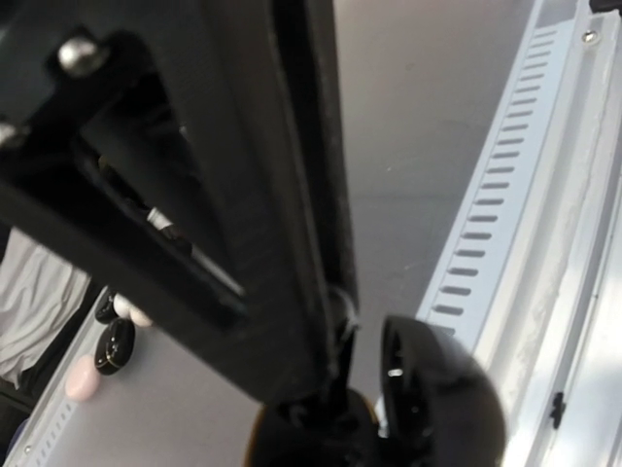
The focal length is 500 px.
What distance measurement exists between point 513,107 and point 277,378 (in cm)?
26.4

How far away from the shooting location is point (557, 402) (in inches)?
6.94

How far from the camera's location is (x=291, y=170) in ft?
0.224

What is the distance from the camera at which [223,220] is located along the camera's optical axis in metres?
0.069

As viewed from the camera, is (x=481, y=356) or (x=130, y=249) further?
(x=481, y=356)

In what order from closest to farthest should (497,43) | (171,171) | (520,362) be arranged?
(171,171)
(520,362)
(497,43)

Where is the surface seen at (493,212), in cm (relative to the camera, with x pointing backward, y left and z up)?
(-25.2, -9.8, 1.1)

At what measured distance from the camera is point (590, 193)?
21.7 cm

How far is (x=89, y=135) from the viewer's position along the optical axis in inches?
3.51

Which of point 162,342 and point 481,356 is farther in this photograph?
point 162,342

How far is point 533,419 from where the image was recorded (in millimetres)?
179

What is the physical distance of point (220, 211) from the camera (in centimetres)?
6.8

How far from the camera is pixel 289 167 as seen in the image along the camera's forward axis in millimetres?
68

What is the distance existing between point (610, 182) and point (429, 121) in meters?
0.147

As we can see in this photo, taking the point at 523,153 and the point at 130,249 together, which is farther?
the point at 523,153

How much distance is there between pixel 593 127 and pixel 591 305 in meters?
0.102

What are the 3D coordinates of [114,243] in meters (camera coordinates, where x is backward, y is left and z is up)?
(-0.078, 0.031, -0.002)

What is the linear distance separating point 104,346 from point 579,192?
0.399 metres

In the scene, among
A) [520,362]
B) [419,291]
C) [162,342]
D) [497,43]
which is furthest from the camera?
[162,342]

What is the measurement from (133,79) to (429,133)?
0.280 m

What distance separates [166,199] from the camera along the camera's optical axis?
9.2 cm

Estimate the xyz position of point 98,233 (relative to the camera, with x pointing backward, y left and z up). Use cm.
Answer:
(-7.7, 3.4, 0.0)

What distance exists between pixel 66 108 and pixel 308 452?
73mm
